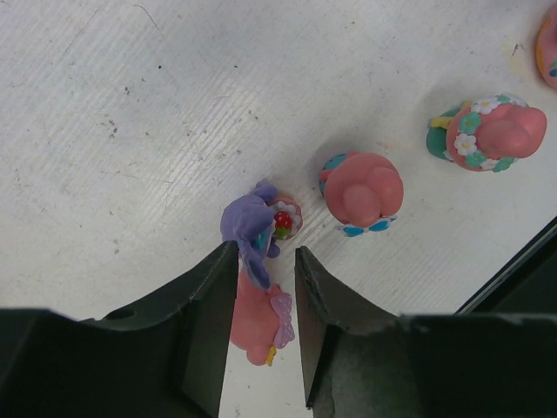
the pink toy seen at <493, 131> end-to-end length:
7 centimeters
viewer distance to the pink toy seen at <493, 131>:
17 centimeters
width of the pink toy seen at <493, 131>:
4 centimeters
